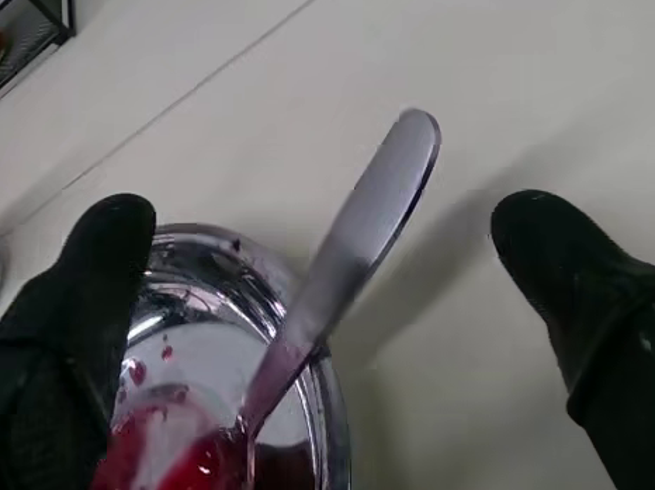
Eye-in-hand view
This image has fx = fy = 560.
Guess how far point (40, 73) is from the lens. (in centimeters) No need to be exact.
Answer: The camera is separated from point (40, 73) by 35 centimeters.
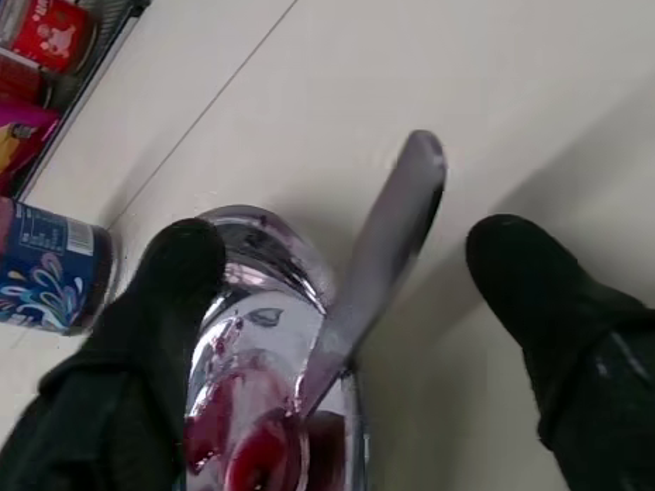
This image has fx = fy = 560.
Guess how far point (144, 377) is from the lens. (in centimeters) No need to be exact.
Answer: The camera is separated from point (144, 377) by 7 centimeters.
